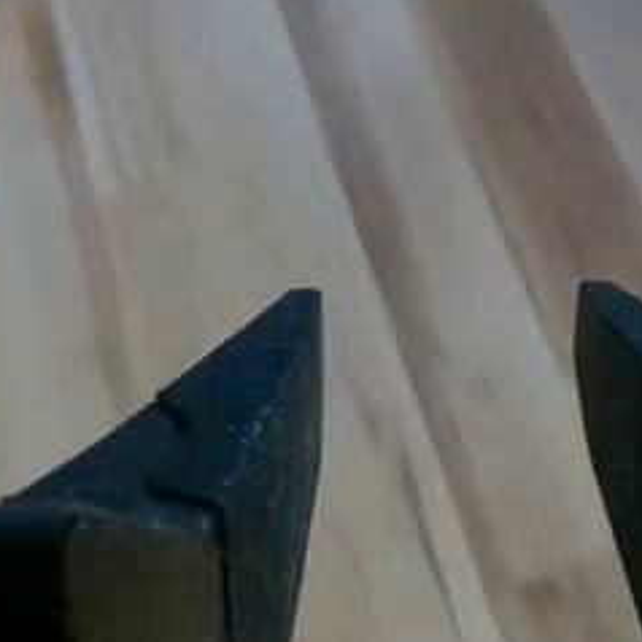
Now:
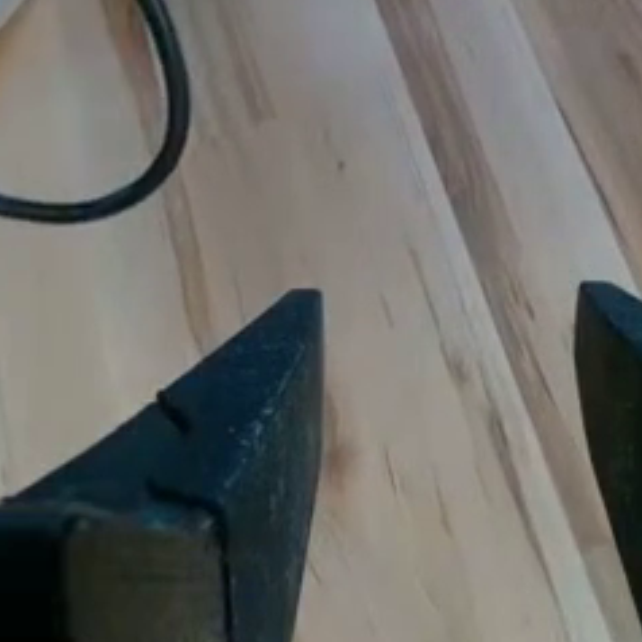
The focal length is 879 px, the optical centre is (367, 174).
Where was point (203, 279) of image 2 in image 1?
[120, 326]
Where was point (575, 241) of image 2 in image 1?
[482, 292]
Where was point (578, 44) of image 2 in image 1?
[490, 94]
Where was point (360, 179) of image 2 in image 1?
[277, 226]
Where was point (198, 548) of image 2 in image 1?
on the gripper
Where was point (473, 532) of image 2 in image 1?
[383, 581]
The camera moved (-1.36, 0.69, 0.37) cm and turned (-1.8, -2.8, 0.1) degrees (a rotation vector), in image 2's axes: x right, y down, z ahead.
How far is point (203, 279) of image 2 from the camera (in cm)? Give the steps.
Match in image 1: (120, 326)
Lens distortion: small
With the camera's turn undone = (120, 326) rotated by (1.8, 2.8, -0.1) degrees = (167, 296)
Parallax in x = 167 - 203 = -36 px
Pixels from centre = 167 - 367 = -200 px
Depth = (focal length * move right - pixels from centre * move ahead) / parallax = (879 * (-1.36) - (-200) * 0.37) / (-36) = (-1195.44 - (-74)) / (-36) = -1121.44 / (-36) = 31.2 cm
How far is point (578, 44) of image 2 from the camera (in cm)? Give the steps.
Match in image 1: (490, 94)
Lens distortion: small
With the camera's turn undone = (490, 94) rotated by (1.8, 2.8, -0.1) degrees = (534, 65)
Parallax in x = 534 - 578 = -44 px
Pixels from centre = 534 - 367 = 167 px
Depth = (focal length * move right - pixels from centre * move ahead) / parallax = (879 * (-1.36) - 167 * 0.37) / (-44) = (-1195.44 - 61.79) / (-44) = -1257.23 / (-44) = 28.6 cm
